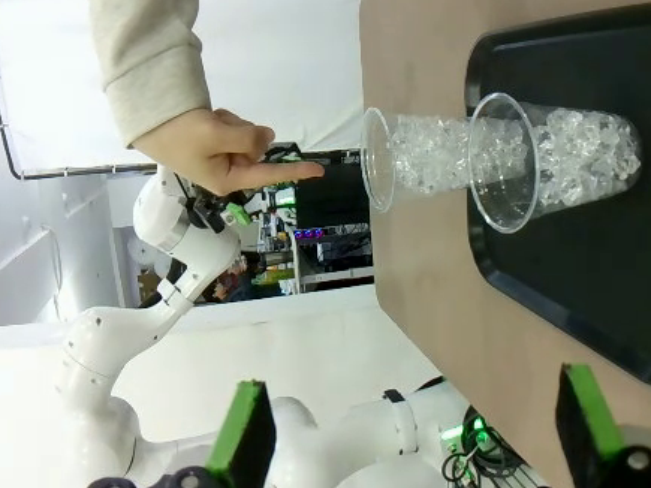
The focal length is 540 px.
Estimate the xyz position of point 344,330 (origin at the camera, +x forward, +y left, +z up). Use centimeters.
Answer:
(189.2, -6.7, -30.8)

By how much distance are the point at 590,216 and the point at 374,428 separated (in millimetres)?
581

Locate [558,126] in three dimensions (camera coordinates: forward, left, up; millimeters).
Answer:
(317, -150, 76)

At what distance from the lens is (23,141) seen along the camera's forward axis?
2386 millimetres

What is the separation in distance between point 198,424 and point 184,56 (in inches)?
66.92

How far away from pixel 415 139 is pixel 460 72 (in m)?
0.213

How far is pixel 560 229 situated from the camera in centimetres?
44.2

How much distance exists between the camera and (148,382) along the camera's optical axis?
1799mm

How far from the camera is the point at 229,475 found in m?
0.108

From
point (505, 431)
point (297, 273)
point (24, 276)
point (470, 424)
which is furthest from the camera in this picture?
point (24, 276)

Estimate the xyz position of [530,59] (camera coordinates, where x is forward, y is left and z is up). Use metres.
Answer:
(0.441, -0.185, 0.168)

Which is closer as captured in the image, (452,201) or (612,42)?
(612,42)

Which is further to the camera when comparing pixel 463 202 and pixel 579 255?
pixel 463 202

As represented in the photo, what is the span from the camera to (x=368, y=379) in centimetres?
195.4

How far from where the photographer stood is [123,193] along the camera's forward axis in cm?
570.5

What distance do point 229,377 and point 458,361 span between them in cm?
129.7

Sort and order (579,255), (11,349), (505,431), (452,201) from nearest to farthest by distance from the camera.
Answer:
(579,255), (505,431), (452,201), (11,349)

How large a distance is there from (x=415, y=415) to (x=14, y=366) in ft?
4.965

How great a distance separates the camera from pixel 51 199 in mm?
4011

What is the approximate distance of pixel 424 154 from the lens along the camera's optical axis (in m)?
0.426

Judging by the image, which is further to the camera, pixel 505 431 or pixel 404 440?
pixel 404 440

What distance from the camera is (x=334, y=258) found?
352.0 cm

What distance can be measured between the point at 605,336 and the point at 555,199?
143 mm
